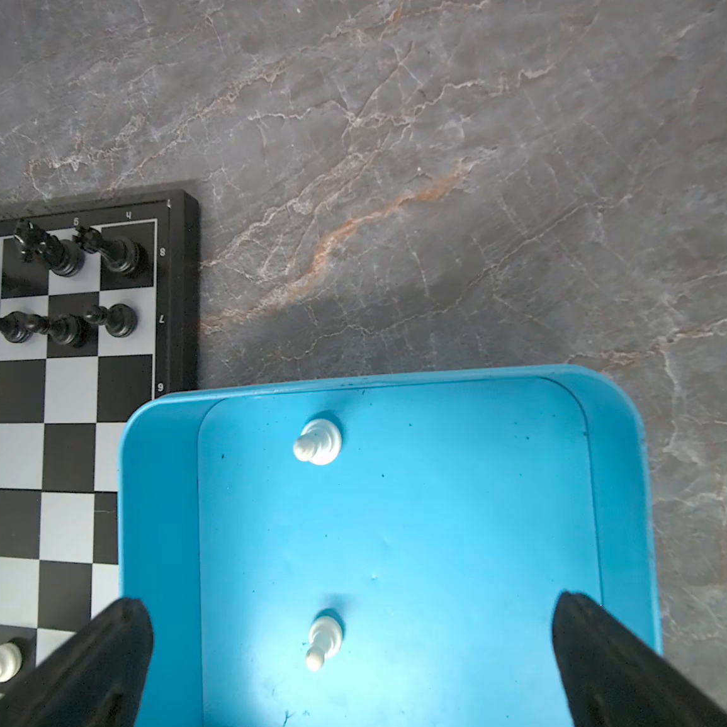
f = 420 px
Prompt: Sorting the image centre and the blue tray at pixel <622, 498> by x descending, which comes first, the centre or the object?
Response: the object

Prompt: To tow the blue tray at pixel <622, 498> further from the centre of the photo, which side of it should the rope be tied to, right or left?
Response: right

